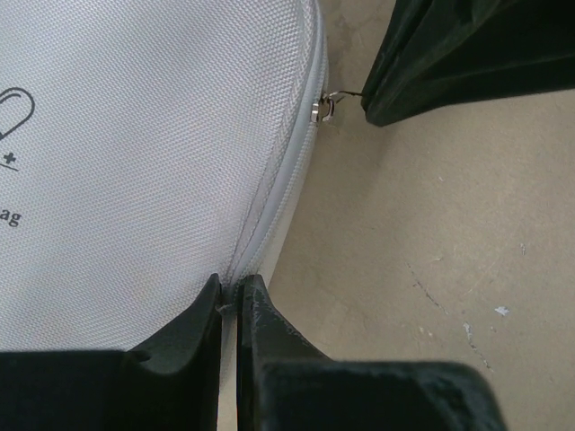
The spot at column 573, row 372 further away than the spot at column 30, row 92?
Yep
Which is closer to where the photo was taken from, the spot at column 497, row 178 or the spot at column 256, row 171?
The spot at column 256, row 171
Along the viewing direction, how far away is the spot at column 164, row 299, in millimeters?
~158mm
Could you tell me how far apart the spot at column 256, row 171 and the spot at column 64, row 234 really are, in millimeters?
~93mm
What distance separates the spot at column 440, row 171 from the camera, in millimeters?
~232mm
